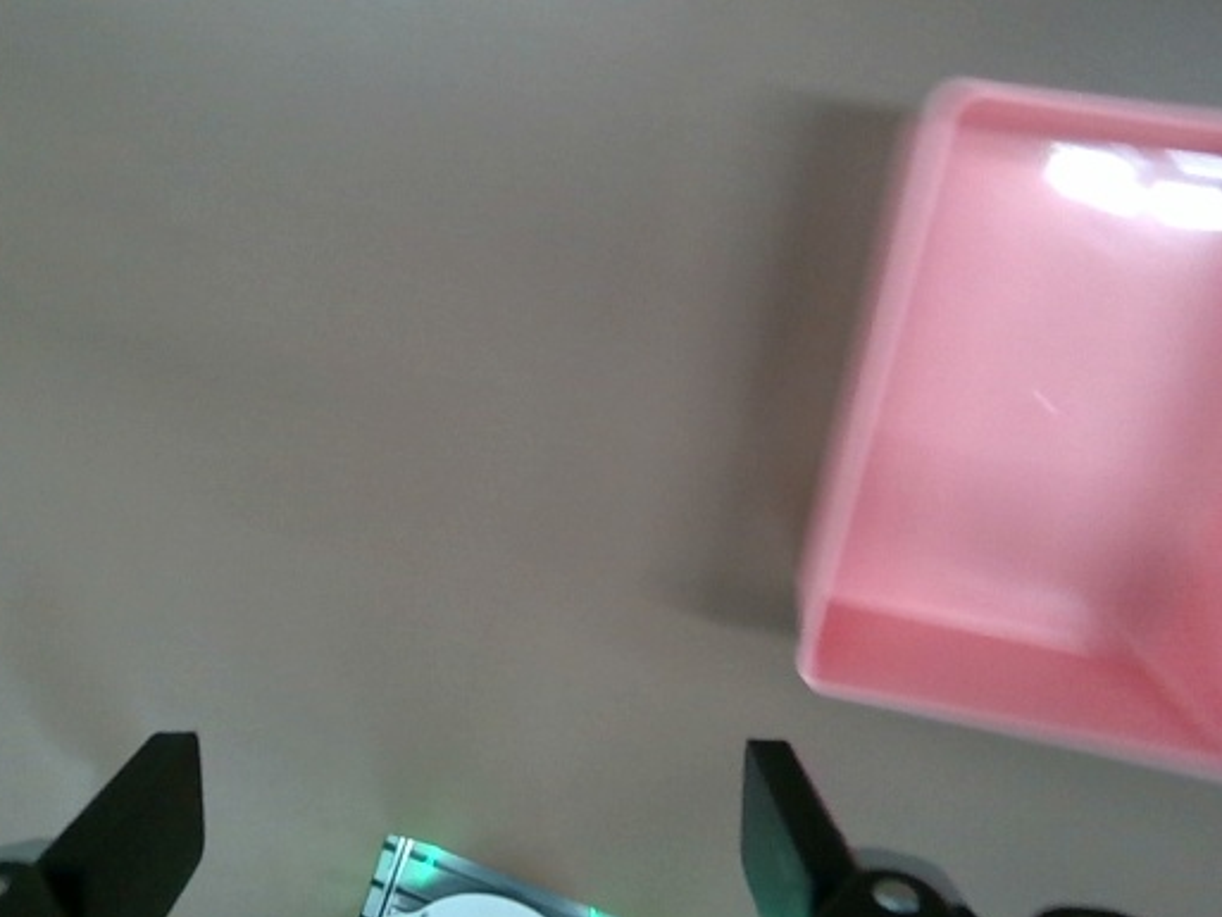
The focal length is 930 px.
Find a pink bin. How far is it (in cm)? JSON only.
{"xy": [1051, 549], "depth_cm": 56.4}
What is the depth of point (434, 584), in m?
0.634
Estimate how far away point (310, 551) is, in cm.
64.3
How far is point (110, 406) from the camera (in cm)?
63.8
